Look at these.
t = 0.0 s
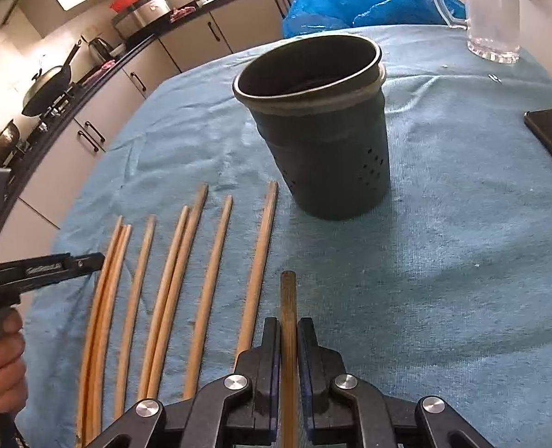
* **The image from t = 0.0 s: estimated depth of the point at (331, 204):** 17.8 centimeters
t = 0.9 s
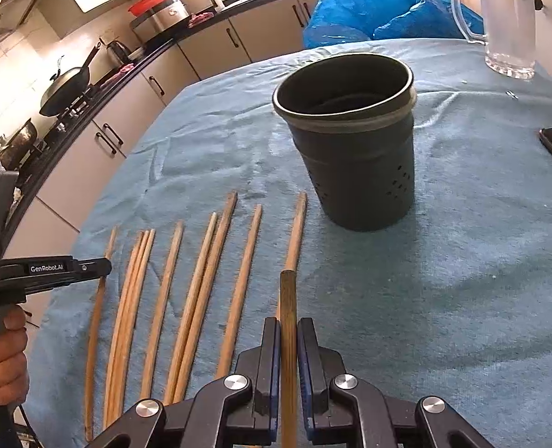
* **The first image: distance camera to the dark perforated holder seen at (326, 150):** 14.0 centimeters
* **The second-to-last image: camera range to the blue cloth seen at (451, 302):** 13.2 centimeters
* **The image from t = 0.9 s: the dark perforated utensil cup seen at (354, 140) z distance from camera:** 13.3 centimeters
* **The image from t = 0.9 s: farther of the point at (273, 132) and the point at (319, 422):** the point at (273, 132)
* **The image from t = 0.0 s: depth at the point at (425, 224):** 16.4 centimeters
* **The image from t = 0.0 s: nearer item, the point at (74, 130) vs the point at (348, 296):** the point at (348, 296)
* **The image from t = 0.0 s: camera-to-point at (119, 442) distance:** 4.6 centimeters
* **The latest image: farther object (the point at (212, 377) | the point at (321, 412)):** the point at (212, 377)
